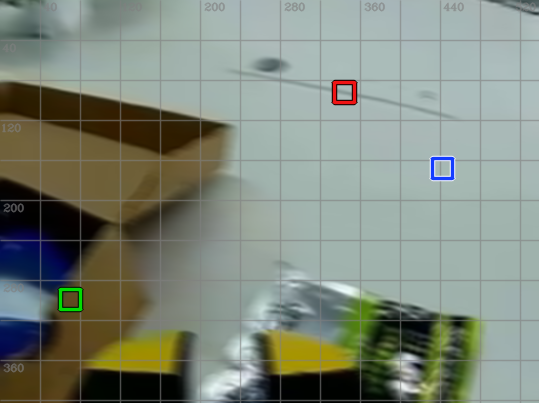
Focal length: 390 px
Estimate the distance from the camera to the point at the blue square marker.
From the viewpoint of this photo, the point at the blue square marker is 36.5 centimetres away.
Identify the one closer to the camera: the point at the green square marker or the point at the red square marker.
Of the point at the green square marker and the point at the red square marker, the one in front from the camera's view is the point at the green square marker.
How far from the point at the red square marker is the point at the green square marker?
The vector from the point at the green square marker to the point at the red square marker has a length of 38.8 centimetres.
